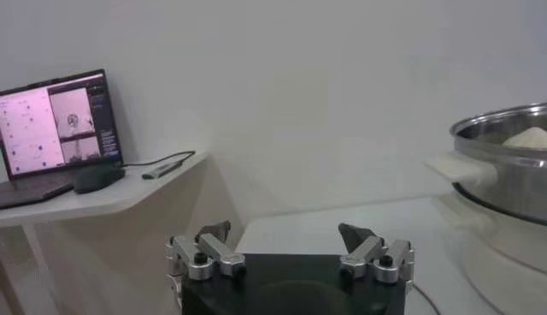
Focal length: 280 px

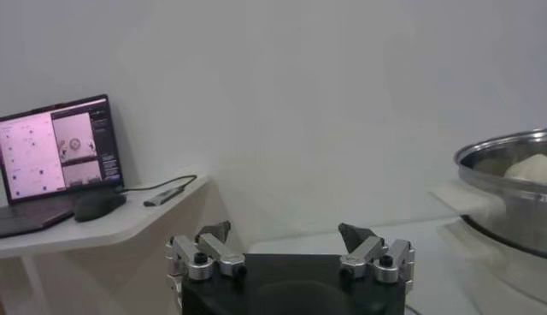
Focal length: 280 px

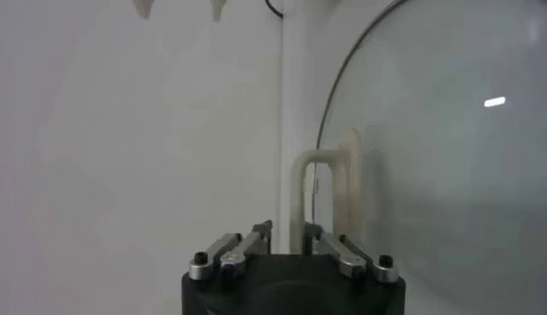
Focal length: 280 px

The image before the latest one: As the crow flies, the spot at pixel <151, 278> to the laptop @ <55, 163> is 0.424 metres.
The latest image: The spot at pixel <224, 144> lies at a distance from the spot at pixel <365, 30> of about 0.368 metres.
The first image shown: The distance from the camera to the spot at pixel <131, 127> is 0.772 metres.
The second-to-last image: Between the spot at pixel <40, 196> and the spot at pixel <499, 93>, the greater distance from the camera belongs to the spot at pixel <40, 196>.
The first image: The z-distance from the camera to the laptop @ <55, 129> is 0.768 metres.
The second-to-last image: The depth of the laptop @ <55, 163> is 0.771 metres.
